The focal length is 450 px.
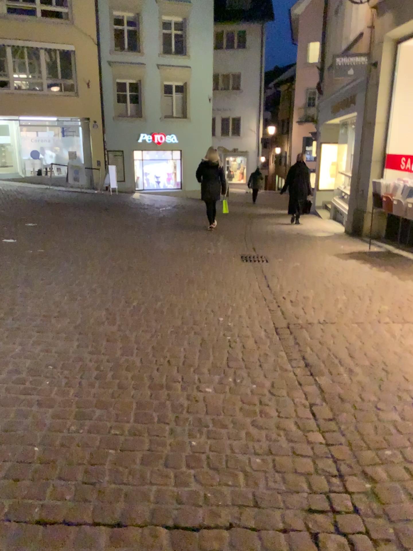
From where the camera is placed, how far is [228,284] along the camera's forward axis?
15.5ft

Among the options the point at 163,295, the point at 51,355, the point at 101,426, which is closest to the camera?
the point at 101,426

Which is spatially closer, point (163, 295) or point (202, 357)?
point (202, 357)

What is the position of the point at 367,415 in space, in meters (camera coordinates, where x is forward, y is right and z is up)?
(2.40, 0.86, -0.77)

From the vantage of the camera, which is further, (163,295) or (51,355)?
(163,295)

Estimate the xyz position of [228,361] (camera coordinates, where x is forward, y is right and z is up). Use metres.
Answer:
(2.97, 0.15, -0.60)

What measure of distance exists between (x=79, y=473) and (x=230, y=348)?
1.49 metres

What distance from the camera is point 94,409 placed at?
2.34 metres

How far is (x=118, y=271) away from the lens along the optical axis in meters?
4.97

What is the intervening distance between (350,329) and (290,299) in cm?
83

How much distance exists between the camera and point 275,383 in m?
2.72

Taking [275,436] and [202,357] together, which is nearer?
[275,436]

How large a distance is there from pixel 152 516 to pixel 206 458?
40 cm

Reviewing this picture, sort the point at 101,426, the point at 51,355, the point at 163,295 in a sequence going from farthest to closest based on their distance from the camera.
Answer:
the point at 163,295 > the point at 51,355 > the point at 101,426

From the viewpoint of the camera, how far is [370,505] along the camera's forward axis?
70.4 inches

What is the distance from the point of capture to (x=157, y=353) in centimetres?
303

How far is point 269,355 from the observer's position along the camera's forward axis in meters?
3.09

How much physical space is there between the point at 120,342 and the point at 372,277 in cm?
304

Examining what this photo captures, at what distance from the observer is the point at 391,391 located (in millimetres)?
2613

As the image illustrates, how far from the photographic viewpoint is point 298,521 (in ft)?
5.51

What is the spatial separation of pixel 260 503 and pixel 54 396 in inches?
49.4

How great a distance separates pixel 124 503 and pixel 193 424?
23.7 inches

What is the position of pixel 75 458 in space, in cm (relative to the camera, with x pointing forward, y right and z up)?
(196, -56, -82)
